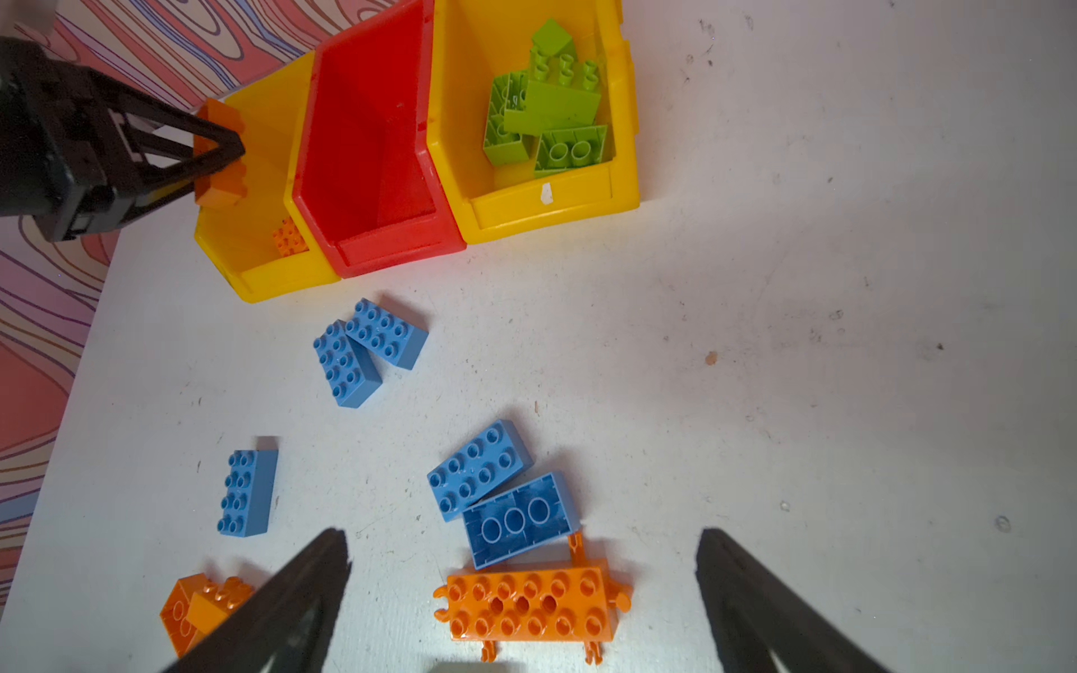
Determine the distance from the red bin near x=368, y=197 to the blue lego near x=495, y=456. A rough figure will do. 10 in
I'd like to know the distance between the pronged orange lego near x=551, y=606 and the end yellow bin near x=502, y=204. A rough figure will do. 9 in
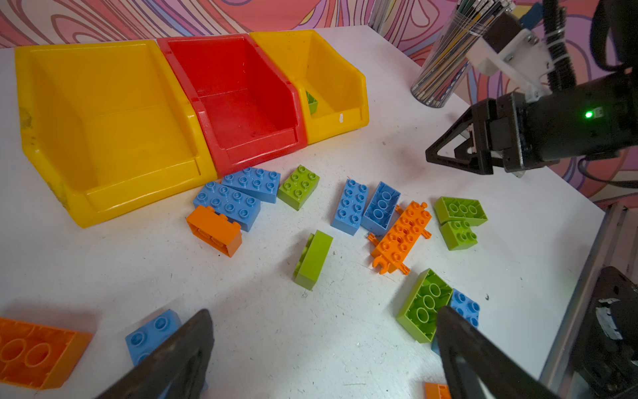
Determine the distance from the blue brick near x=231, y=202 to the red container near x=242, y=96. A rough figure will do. 8 in
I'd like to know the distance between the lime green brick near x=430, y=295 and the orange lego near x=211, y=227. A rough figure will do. 9 in
